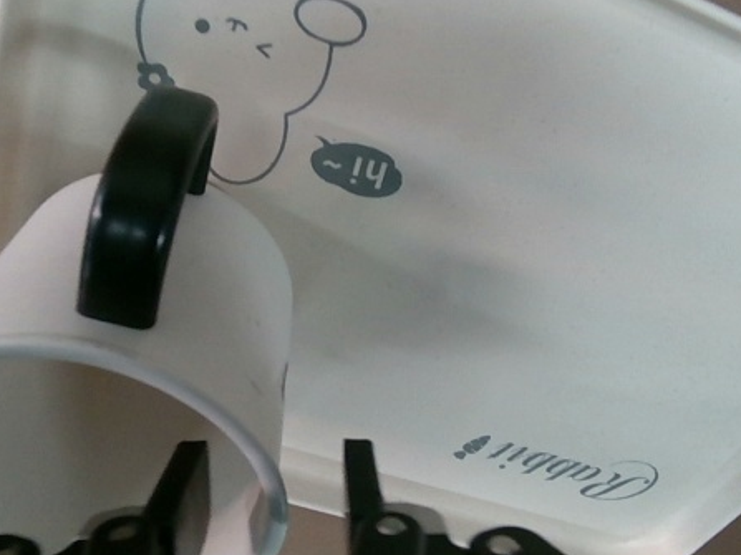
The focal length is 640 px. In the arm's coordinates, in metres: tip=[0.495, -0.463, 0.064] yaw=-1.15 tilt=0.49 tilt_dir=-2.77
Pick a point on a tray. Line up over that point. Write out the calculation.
Tray: at (541, 179)
Where the gripper would land: (276, 478)
Error right in the image ≈ 0.079 m
Error up in the image ≈ 0.048 m
Image right, in the arm's axes = (cos(yaw), sin(yaw)) = (cos(-1.15), sin(-1.15)) = (0.408, -0.913)
Image up, in the arm's axes = (-sin(yaw), cos(yaw)) = (0.913, 0.408)
Move = error right · image right + error up · image up = 0.079 · (0.408, -0.913) + 0.048 · (0.913, 0.408) = (0.076, -0.053) m
Target = tip + move = (0.495, -0.463) + (0.076, -0.053) = (0.571, -0.516) m
Length of the move = √(0.076² + (-0.053)²) = 0.093 m
Lined up already (within 0.02 m)? 0.093 ≥ 0.02, so no
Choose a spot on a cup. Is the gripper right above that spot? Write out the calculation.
Cup: at (37, 418)
Where the gripper would land: (276, 478)
Error right in the image ≈ -0.074 m
Error up in the image ≈ -0.006 m, ignoring height (the point only appears above the landing spot because of the viewpoint)
Image right, in the arm's axes = (cos(yaw), sin(yaw)) = (cos(-1.15), sin(-1.15)) = (0.408, -0.913)
Image up, in the arm's axes = (-sin(yaw), cos(yaw)) = (0.913, 0.408)
Move = error right · image right + error up · image up = -0.074 · (0.408, -0.913) + (-0.006) · (0.913, 0.408) = (-0.036, 0.065) m
Target = tip + move = (0.495, -0.463) + (-0.036, 0.065) = (0.459, -0.398) m
Length of the move = √((-0.036)² + 0.065²) = 0.074 m
Lined up (within 0.02 m)? 0.074 ≥ 0.02, so no
